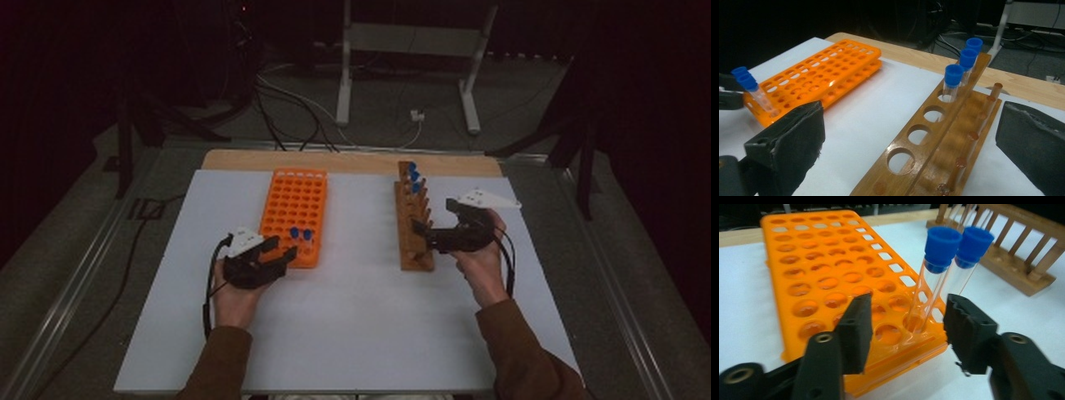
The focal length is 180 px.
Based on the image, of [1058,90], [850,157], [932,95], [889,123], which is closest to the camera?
[932,95]

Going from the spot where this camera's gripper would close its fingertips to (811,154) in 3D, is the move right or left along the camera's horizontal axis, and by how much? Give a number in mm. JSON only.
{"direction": "left", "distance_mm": 43}

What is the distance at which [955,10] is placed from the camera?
1.778 m

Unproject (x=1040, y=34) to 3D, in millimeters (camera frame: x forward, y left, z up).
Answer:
(1649, -1390, 597)

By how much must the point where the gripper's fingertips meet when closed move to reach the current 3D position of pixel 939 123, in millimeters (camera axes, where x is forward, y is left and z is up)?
(56, -36, -17)

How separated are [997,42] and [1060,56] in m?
0.470

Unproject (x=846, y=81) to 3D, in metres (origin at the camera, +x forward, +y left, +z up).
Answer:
(0.345, 0.089, 0.032)

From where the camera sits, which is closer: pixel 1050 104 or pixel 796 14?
pixel 1050 104

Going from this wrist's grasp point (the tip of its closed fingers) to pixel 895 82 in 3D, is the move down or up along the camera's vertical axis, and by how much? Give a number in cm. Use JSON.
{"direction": "up", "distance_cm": 3.6}

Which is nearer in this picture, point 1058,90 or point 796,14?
point 1058,90

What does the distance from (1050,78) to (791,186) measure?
1.618 metres

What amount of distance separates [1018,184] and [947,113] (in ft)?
0.397

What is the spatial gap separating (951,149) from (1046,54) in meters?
1.728

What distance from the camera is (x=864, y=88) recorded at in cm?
35.6

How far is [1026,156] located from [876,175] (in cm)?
10.1

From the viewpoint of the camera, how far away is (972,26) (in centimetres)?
148.7

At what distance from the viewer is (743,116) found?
1.108ft

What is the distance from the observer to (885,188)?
130mm

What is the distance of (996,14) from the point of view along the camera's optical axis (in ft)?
5.866

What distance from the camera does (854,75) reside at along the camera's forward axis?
1.164 ft

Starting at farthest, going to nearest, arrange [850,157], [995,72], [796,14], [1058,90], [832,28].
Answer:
[832,28] > [796,14] > [995,72] > [1058,90] > [850,157]

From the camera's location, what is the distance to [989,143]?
0.778 ft

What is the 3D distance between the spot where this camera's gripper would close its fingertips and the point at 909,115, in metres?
0.182

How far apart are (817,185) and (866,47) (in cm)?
27.1

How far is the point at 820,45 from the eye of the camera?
1.746 feet

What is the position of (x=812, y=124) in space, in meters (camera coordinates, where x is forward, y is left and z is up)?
(0.075, 0.034, -0.011)

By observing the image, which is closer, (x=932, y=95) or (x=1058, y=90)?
(x=932, y=95)
